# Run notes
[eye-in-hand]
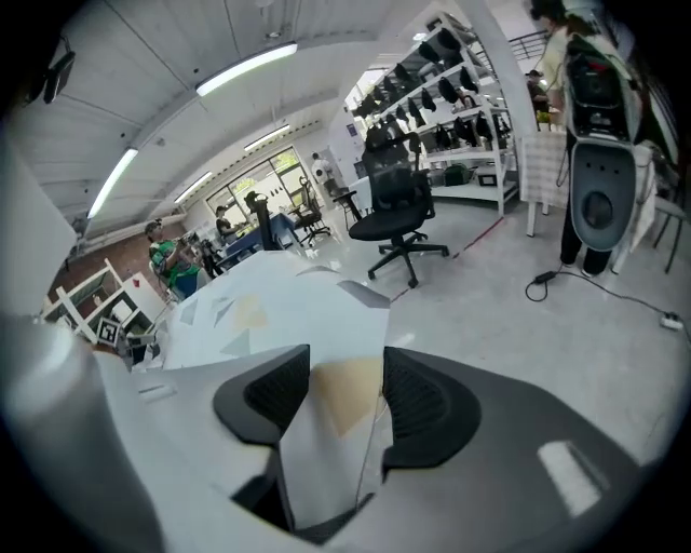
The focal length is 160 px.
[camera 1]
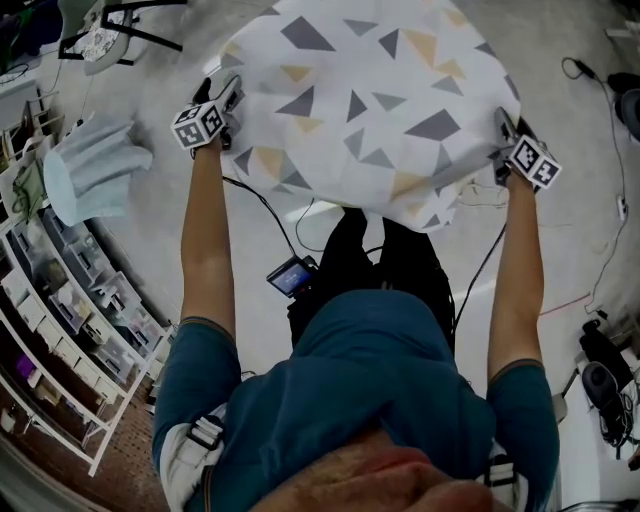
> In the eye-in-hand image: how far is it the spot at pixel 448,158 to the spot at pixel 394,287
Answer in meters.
Around 1.62 meters, point to point.
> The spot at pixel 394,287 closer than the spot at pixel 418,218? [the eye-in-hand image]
No.
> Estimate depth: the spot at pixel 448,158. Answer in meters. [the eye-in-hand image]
1.43 meters, roughly.
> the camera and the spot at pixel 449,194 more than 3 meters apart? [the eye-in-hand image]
No.
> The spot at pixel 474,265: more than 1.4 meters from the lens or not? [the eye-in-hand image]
No.
